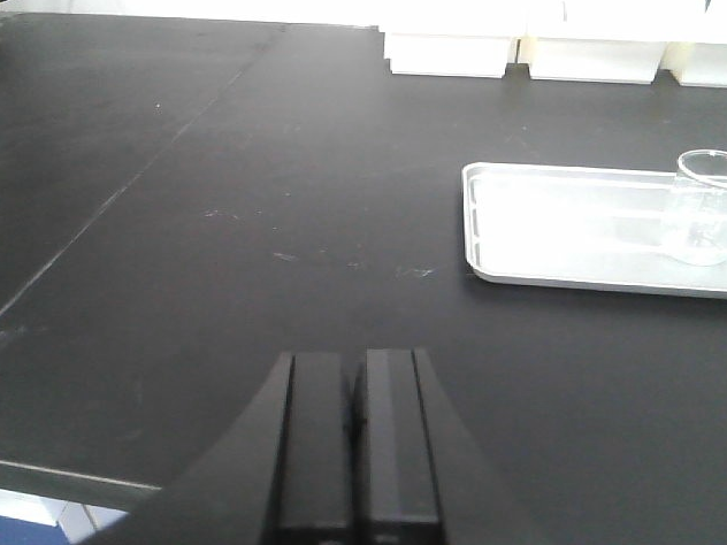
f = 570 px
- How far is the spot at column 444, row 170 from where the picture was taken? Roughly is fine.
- 0.46 m
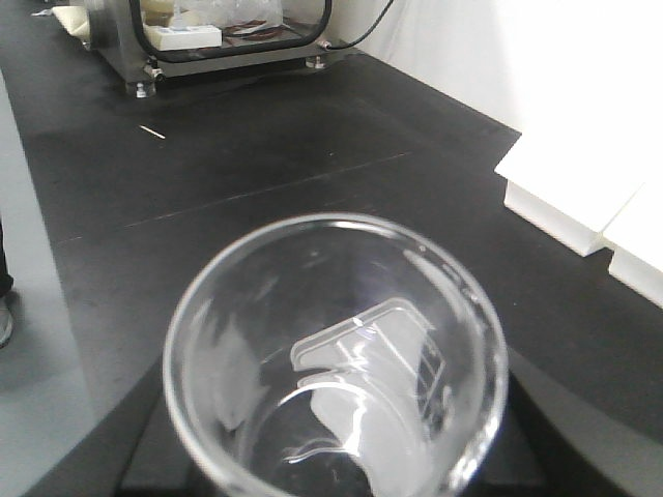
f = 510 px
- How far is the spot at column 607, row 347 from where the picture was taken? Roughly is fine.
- 0.50 m
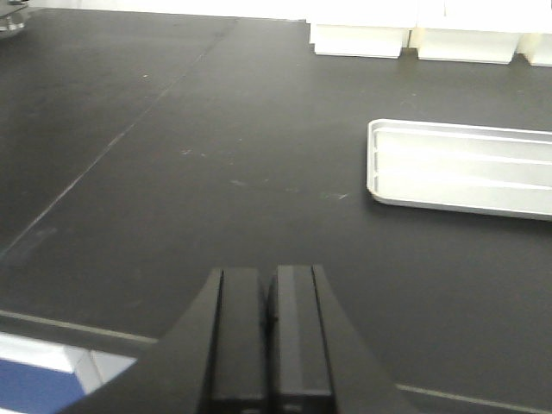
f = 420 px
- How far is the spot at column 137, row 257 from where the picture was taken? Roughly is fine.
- 0.31 m
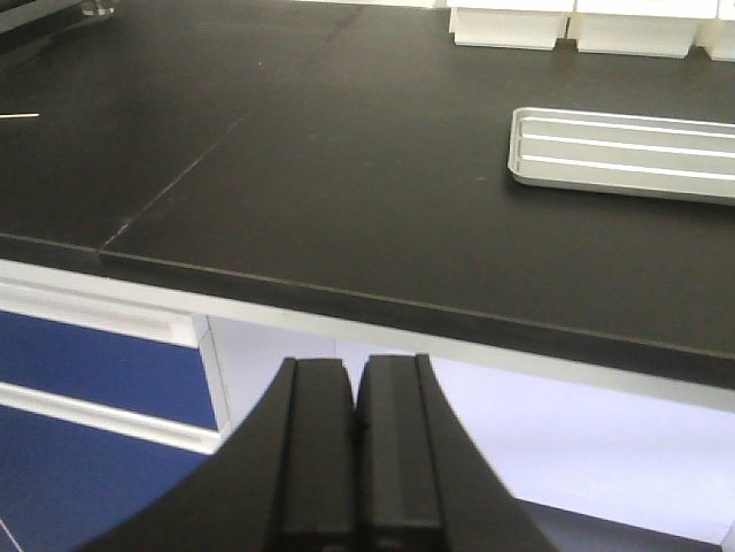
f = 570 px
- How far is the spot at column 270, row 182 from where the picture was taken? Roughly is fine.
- 0.46 m
